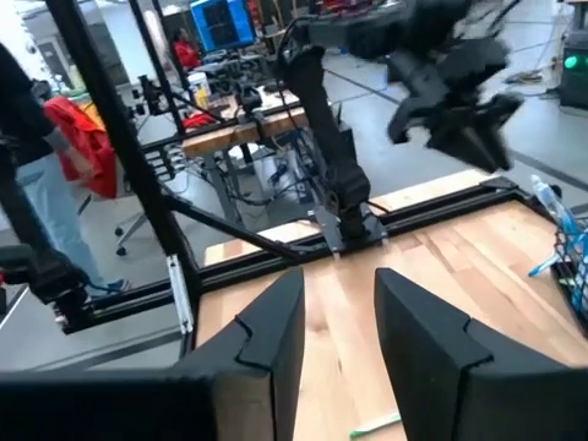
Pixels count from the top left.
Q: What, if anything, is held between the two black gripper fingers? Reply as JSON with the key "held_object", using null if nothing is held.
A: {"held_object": null}
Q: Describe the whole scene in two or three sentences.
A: A gripper with two black fingers hovers over a light wooden tabletop edged with a black metal frame, with dark robot arms mounted around it. A mesh container holding some items stands at the right edge, and a thin green item lies near the bottom. Behind is a workshop-like room with a grey floor, another cluttered work table, a screen and someone in jeans at the left.
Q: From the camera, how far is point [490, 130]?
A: 42.6 cm.
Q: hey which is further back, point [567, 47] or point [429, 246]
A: Point [567, 47].
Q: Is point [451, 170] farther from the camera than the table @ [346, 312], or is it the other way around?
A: Point [451, 170].
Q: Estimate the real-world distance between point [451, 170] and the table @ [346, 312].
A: 242.2 cm.
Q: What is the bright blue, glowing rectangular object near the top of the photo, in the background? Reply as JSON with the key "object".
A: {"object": "screen"}
